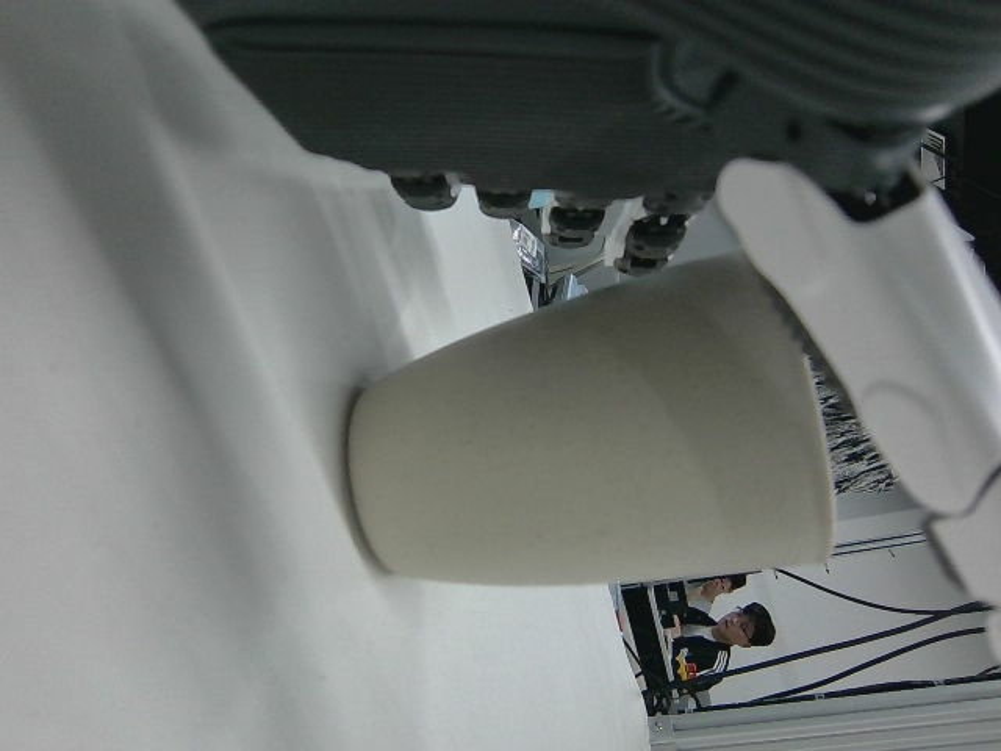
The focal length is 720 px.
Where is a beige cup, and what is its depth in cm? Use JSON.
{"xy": [627, 434], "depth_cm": 14.8}
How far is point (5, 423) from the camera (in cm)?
9.0
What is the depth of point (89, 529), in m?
0.100
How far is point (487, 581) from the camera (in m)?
0.178
